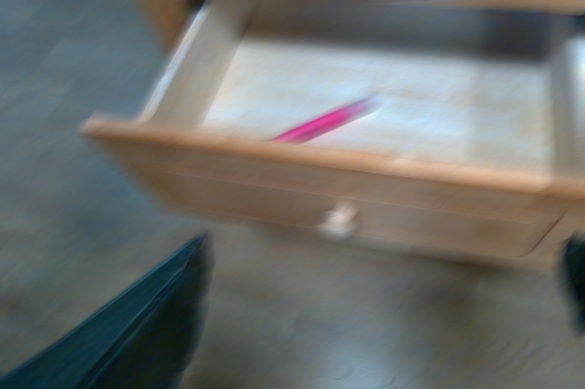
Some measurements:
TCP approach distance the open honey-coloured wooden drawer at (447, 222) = 16.6cm.
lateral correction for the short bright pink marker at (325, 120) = Left.
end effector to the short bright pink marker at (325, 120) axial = 29.0cm.
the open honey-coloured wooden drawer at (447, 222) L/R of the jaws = Right.
